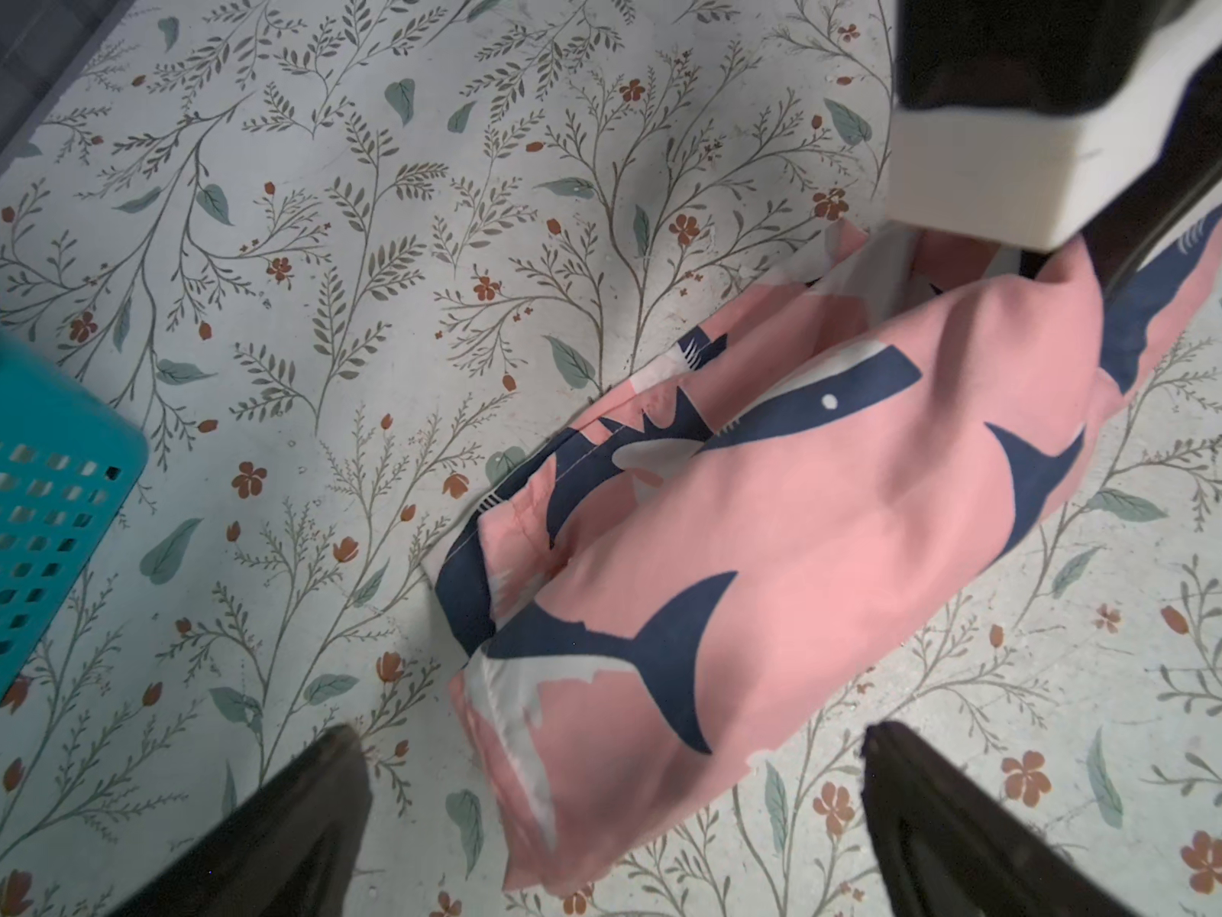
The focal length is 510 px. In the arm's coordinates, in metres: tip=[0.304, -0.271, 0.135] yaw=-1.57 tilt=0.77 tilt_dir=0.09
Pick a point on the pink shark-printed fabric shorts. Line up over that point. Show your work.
Pink shark-printed fabric shorts: at (755, 517)
Going straight down, the gripper lands at: (623, 709)
Offset right in the picture ≈ 0.036 m
Offset up in the picture ≈ 0.045 m
Picture right, in the arm's axes = (cos(yaw), sin(yaw)) = (cos(-1.57), sin(-1.57)) = (0.001, -1.000)
Picture up, in the arm's axes = (-sin(yaw), cos(yaw)) = (1.000, 0.001)
Move = offset right × picture right + offset up × picture up = 0.036 × (0.001, -1.000) + 0.045 × (1.000, 0.001) = (0.045, -0.036) m
Goal = tip + move = (0.304, -0.271) + (0.045, -0.036) = (0.349, -0.307) m
Distance to move = √(0.045² + (-0.036)²) = 0.058 m
Lined up to begin with (within 0.02 m)? 0.058 ≥ 0.02, so no
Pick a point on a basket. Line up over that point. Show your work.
Basket: at (11, 463)
Going straight down, the gripper lands at: (623, 709)
Offset right in the picture ≈ -0.222 m
Offset up in the picture ≈ 0.071 m
Picture right, in the arm's axes = (cos(yaw), sin(yaw)) = (cos(-1.57), sin(-1.57)) = (0.001, -1.000)
Picture up, in the arm's axes = (-sin(yaw), cos(yaw)) = (1.000, 0.001)
Move = offset right × picture right + offset up × picture up = -0.222 × (0.001, -1.000) + 0.071 × (1.000, 0.001) = (0.071, 0.222) m
Goal = tip + move = (0.304, -0.271) + (0.071, 0.222) = (0.375, -0.049) m
Distance to move = √(0.071² + 0.222²) = 0.233 m
Lined up to begin with (within 0.02 m)? 0.233 ≥ 0.02, so no
